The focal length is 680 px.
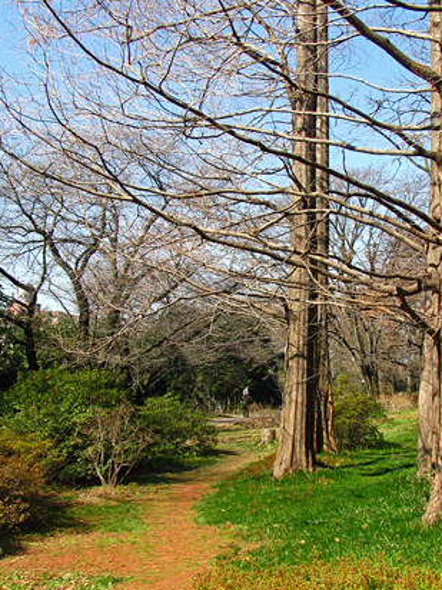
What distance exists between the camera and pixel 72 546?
872cm

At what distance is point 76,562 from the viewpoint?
796cm

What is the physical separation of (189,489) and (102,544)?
16.7ft

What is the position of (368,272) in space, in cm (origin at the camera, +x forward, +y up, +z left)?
(696, 23, -153)

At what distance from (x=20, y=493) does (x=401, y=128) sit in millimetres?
6691

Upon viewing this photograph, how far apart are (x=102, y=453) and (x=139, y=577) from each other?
580 centimetres

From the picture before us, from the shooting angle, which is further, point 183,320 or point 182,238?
point 183,320

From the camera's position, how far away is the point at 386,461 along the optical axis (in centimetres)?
1451

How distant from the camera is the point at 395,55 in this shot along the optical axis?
277 inches

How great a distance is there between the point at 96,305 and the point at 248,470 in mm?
4960

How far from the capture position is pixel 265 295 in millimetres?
10011

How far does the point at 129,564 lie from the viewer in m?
7.84

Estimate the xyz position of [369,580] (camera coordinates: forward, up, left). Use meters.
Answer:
(5.53, -2.38, -1.24)

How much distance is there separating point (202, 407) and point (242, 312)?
21624 millimetres

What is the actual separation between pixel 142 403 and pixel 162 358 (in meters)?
5.34

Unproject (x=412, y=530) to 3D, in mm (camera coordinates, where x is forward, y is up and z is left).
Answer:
(7097, -2524, -2055)

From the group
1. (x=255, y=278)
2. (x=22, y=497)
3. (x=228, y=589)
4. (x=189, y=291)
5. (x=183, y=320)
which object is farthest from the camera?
(x=183, y=320)

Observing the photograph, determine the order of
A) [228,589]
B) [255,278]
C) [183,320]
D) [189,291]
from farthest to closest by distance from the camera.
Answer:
1. [183,320]
2. [189,291]
3. [255,278]
4. [228,589]

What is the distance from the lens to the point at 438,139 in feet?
26.1

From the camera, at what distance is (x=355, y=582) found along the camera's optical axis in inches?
218

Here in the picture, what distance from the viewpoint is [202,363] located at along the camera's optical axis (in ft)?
65.1

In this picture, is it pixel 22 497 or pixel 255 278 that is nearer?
pixel 255 278

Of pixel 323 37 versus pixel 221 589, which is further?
pixel 323 37
